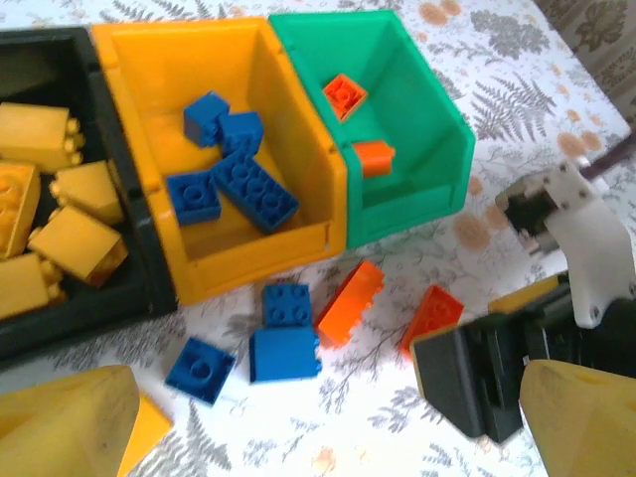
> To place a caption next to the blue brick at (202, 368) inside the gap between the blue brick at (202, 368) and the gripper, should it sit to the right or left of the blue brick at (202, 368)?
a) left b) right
b) right
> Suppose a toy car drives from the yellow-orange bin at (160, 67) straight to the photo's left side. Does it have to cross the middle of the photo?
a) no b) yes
a) no
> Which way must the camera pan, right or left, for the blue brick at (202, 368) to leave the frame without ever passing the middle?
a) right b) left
a) right
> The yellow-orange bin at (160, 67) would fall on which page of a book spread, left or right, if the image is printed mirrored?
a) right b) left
a) right
